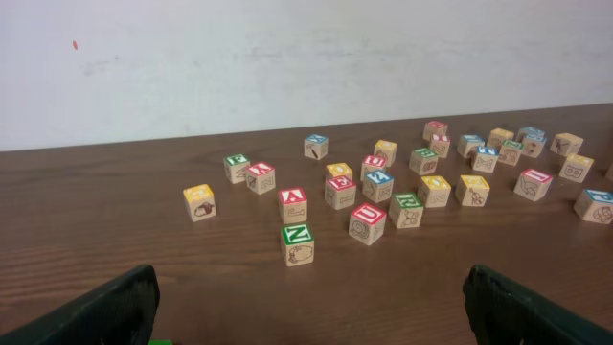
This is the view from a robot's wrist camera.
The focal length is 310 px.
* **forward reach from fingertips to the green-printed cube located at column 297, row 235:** 18.4cm
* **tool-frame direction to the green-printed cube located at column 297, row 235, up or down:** Down
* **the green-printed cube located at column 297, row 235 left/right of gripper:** Left
